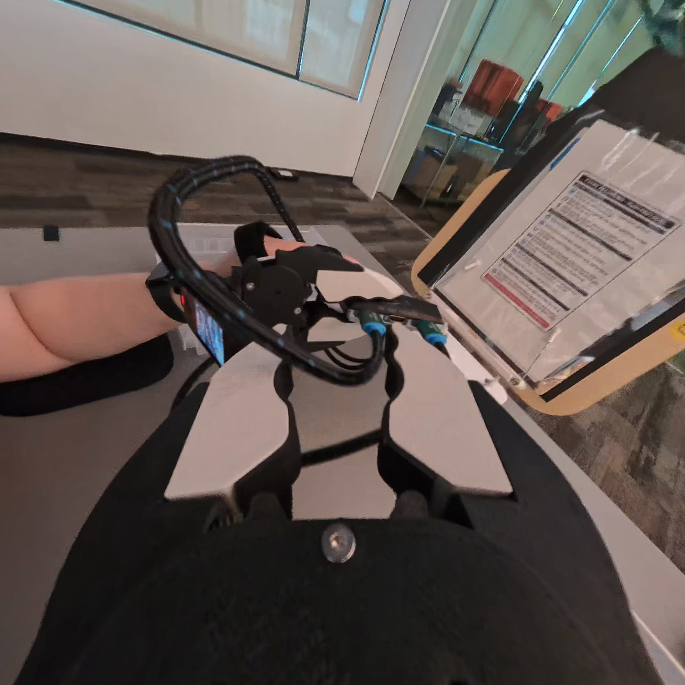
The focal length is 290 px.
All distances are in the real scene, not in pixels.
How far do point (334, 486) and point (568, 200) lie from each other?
497 mm

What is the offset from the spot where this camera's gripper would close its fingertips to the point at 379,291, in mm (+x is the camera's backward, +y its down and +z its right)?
(-108, -37, 34)

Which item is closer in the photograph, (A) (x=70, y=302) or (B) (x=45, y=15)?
(A) (x=70, y=302)

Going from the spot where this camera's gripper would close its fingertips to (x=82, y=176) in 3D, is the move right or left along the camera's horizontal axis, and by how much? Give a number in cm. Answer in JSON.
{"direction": "left", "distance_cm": 166.9}

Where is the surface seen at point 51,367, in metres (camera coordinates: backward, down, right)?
(-0.327, 0.028, -0.331)

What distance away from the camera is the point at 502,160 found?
3.28 meters

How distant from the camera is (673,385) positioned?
2.60m

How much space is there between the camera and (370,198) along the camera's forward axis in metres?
3.33

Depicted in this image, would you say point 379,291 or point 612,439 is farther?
point 612,439

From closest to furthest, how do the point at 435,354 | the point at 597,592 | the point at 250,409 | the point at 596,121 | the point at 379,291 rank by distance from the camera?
1. the point at 597,592
2. the point at 250,409
3. the point at 435,354
4. the point at 379,291
5. the point at 596,121

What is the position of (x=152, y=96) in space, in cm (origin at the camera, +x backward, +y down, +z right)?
(-203.1, -173.9, -134.5)

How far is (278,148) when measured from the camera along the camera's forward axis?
2.77 meters

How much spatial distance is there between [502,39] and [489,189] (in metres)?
4.63

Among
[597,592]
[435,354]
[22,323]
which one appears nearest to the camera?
[597,592]

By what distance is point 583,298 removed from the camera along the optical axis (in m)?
0.38

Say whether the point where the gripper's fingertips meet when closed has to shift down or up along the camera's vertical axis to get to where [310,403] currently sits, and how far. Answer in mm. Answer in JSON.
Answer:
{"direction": "down", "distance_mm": 102}

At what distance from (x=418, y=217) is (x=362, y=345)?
3.36 m

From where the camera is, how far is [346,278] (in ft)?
0.77

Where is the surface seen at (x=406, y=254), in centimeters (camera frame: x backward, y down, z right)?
(-262.9, -80.1, 58.9)

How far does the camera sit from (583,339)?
38.5cm

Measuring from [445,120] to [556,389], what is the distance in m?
3.67

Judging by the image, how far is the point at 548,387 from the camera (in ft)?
1.33

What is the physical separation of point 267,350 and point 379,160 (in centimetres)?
364.3

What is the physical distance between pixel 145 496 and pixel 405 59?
12.272ft

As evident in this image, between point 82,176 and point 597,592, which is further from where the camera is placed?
point 82,176

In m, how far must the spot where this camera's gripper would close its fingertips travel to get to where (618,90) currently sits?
0.57

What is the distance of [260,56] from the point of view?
2.26 metres
